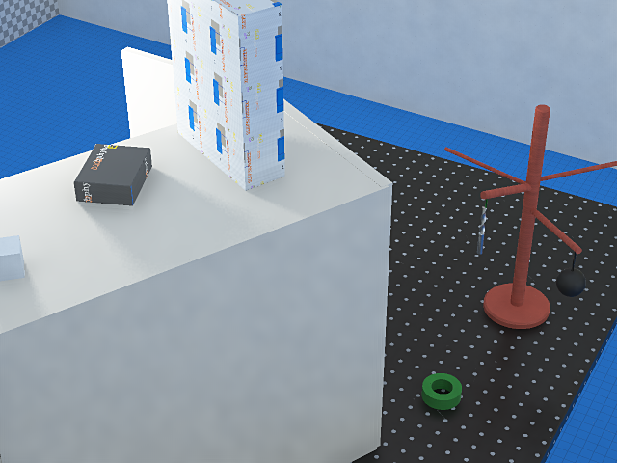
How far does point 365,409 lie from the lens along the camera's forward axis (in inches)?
60.98

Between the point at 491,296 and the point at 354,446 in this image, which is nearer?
the point at 354,446

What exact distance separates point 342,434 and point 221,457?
0.197m

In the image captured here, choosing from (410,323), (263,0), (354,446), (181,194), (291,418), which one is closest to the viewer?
(263,0)

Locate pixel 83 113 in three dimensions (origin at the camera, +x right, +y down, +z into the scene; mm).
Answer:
(-798, -418, 4037)

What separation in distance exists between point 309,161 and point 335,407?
0.339m

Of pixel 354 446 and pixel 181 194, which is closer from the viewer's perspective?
pixel 181 194

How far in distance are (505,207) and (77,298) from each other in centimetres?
110.1

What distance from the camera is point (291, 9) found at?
13.362 ft

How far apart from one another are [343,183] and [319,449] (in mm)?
395

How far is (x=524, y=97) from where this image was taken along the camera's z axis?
12.365ft

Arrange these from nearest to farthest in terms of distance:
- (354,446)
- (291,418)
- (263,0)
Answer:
(263,0)
(291,418)
(354,446)

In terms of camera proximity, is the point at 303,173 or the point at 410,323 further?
the point at 410,323

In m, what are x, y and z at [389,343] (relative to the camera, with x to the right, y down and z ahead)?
(0.128, 0.177, 1.793)

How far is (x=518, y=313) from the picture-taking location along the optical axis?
1.831 metres

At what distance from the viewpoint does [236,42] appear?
1.236m

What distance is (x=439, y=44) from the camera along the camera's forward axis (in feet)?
12.577

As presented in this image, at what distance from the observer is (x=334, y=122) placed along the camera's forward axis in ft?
13.046

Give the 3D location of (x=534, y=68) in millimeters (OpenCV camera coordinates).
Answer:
(733, -530, 3693)

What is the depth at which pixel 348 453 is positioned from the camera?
1.578 metres

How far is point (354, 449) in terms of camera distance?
5.188 feet

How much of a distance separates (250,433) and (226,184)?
321mm

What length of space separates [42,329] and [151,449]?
25.6 cm
